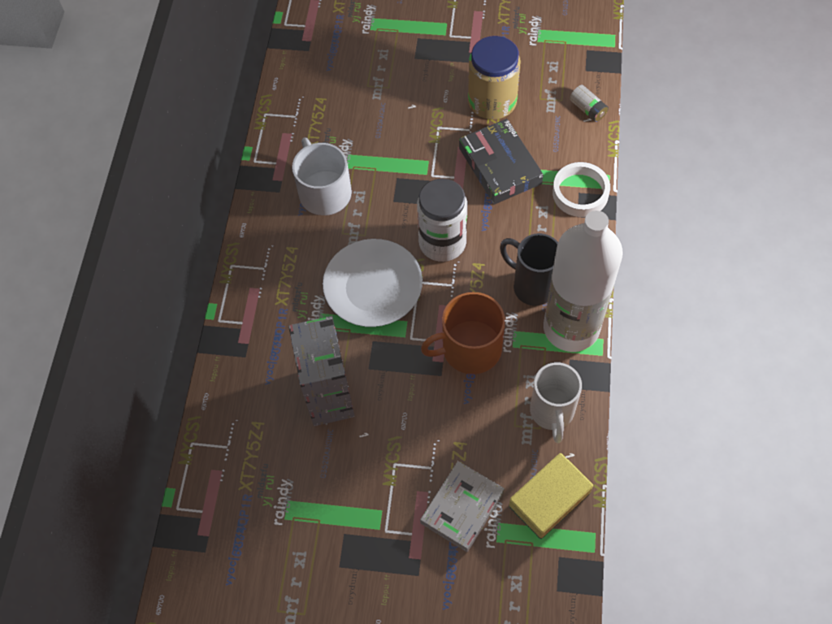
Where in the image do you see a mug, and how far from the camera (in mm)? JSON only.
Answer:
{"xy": [470, 329], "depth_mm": 1624}

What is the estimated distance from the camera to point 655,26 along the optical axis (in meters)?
2.803

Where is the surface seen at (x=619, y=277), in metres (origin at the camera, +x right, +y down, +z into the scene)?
(0.479, -0.081, 2.463)

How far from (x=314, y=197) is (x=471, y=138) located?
286 millimetres

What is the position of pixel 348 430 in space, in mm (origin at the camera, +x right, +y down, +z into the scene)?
(-100, 176, 1560)

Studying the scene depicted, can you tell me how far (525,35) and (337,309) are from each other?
647mm

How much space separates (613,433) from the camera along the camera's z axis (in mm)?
2289

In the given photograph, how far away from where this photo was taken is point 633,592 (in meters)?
2.134

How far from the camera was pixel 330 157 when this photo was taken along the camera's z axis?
1.726 metres

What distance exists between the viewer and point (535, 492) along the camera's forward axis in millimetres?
1471

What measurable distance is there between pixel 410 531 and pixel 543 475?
0.674 feet

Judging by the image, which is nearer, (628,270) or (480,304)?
(480,304)

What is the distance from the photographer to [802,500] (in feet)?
7.253

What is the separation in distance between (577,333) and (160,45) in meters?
0.725

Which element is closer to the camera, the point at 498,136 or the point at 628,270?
the point at 498,136

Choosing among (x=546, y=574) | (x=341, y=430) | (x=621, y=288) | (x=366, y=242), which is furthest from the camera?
(x=621, y=288)

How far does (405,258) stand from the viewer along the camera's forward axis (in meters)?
1.670

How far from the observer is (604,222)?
1.347 meters
